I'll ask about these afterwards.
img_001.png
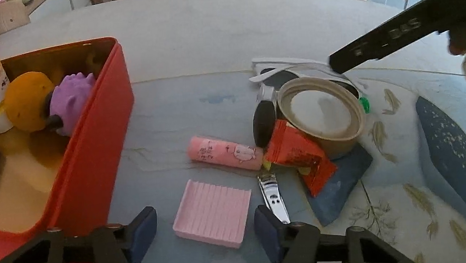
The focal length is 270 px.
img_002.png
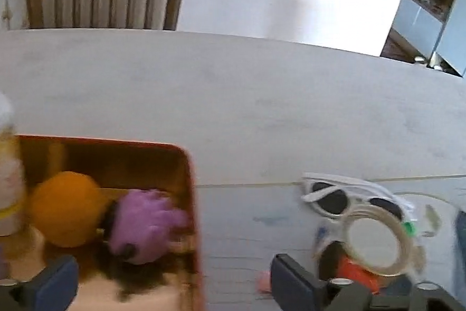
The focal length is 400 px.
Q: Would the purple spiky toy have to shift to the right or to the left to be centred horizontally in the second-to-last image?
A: right
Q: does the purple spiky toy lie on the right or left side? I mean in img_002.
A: left
